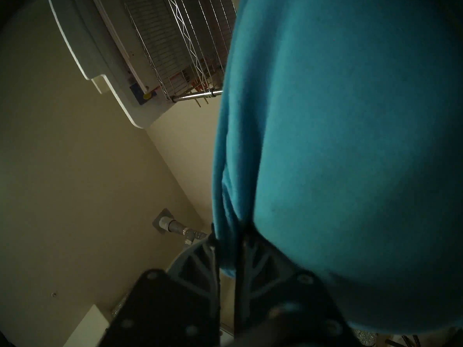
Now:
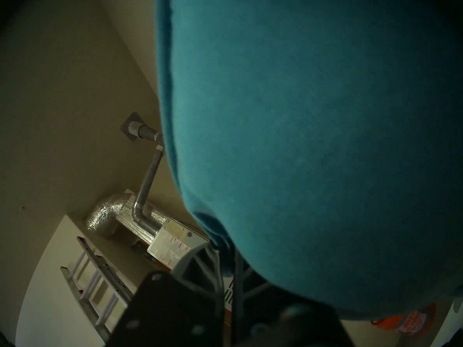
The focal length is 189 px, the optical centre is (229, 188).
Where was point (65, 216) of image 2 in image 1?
[93, 306]
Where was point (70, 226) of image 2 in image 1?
[97, 315]
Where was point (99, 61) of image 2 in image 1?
[137, 167]
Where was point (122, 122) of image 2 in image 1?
[153, 218]
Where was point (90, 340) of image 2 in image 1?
out of view
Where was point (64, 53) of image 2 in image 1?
[106, 159]
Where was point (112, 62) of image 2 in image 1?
[148, 168]
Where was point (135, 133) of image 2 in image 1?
[165, 227]
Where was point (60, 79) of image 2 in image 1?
[101, 182]
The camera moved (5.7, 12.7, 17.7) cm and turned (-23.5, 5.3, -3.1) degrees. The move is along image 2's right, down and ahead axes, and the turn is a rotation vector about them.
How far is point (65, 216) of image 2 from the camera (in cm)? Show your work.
Same point in image 1: (93, 306)
Lens distortion: too large to triangulate
Estimated depth ≈ 182.1 cm
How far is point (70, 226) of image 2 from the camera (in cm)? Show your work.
Same point in image 1: (97, 315)
Lens distortion: too large to triangulate
Estimated depth ≈ 175.3 cm
